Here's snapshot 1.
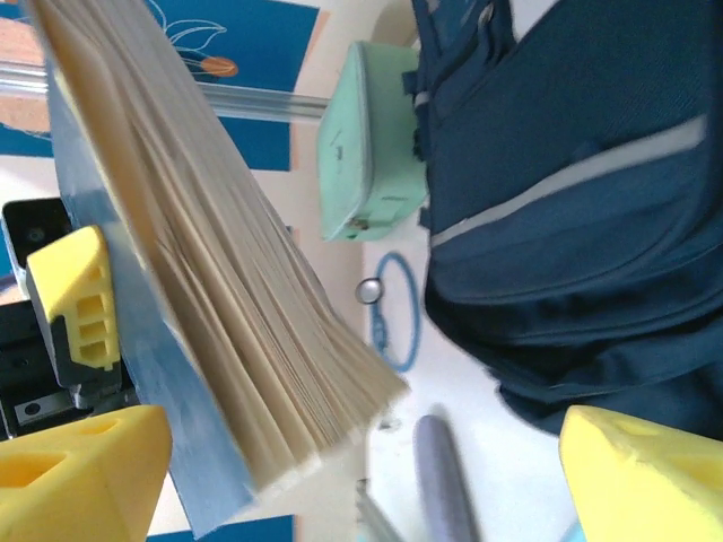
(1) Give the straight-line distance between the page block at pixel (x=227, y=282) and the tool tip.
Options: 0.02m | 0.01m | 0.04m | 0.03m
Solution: 0.04m
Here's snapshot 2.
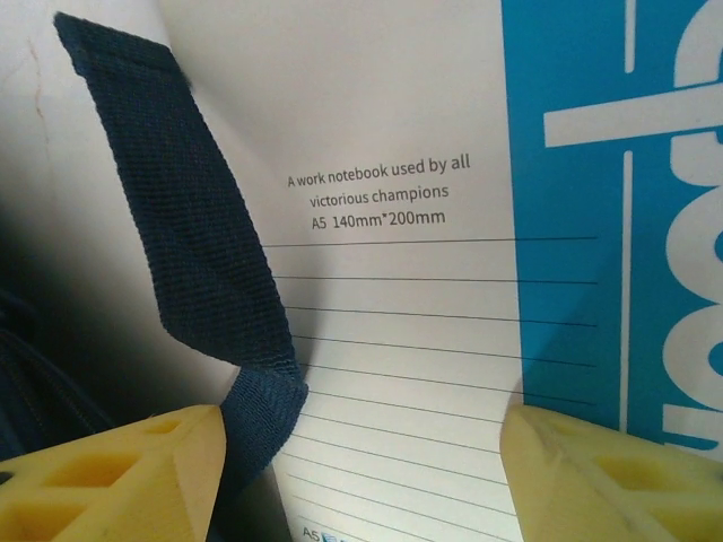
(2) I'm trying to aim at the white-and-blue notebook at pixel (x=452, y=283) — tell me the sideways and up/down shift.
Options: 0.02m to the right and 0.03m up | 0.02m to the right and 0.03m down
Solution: 0.02m to the right and 0.03m up
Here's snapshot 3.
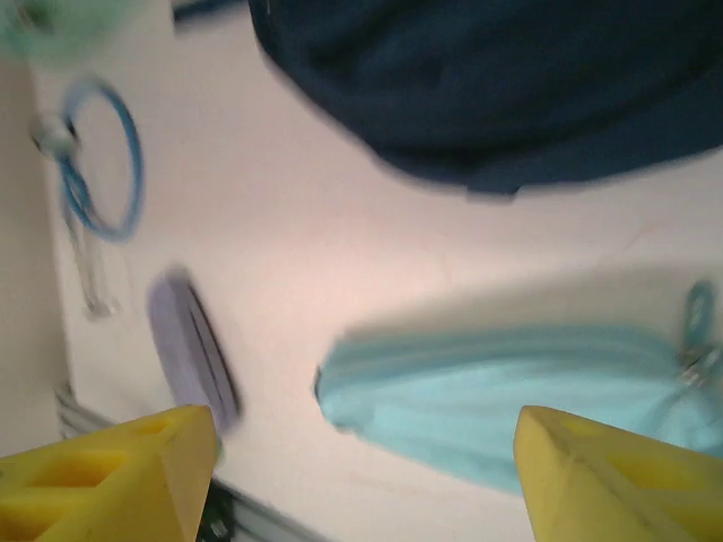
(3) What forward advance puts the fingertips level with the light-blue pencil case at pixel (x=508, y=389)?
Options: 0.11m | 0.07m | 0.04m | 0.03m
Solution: 0.11m
